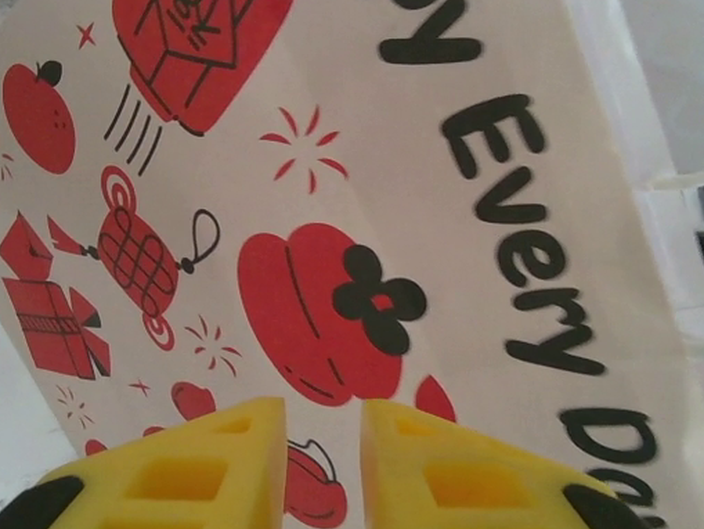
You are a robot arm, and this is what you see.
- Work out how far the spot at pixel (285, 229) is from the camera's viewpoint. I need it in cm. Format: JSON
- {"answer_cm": 14.1}
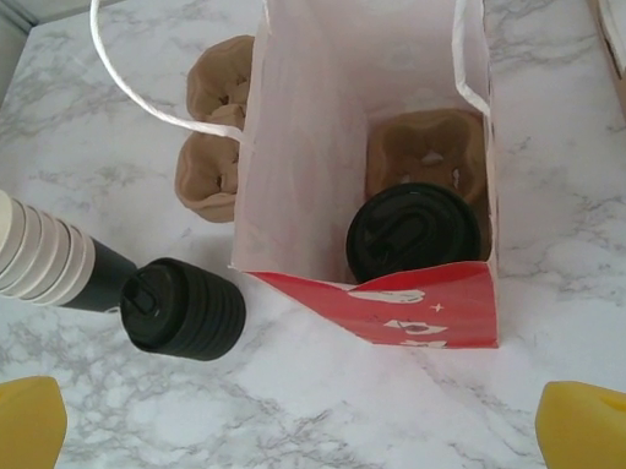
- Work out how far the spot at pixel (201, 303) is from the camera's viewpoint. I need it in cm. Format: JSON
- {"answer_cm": 44.0}
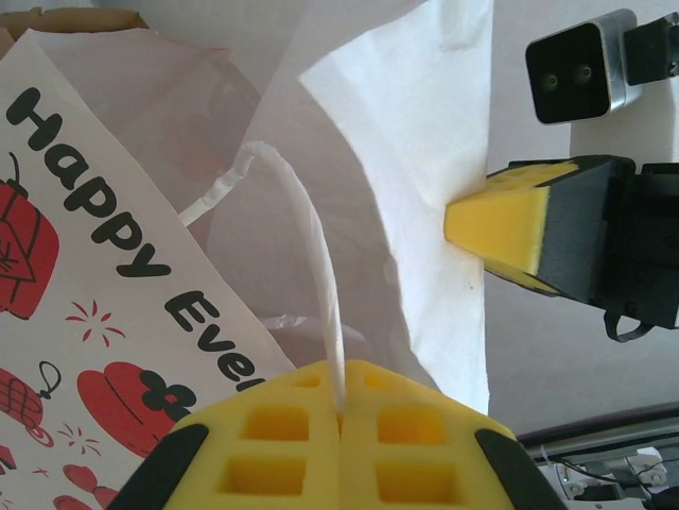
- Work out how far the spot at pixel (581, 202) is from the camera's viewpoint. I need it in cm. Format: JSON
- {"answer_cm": 16.2}
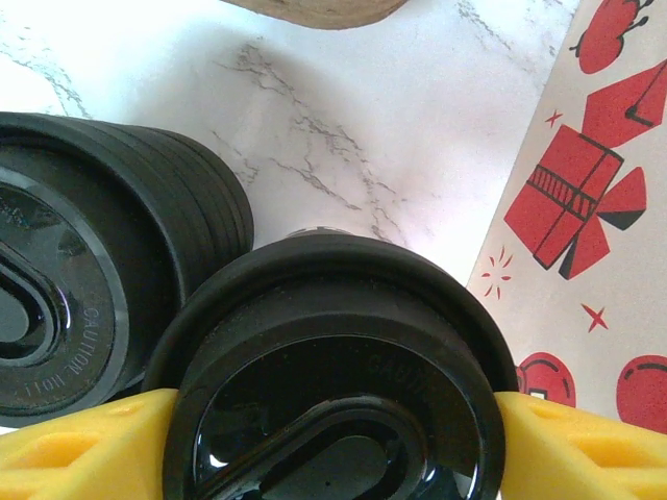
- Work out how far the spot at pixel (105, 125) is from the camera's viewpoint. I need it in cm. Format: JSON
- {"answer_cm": 12.1}
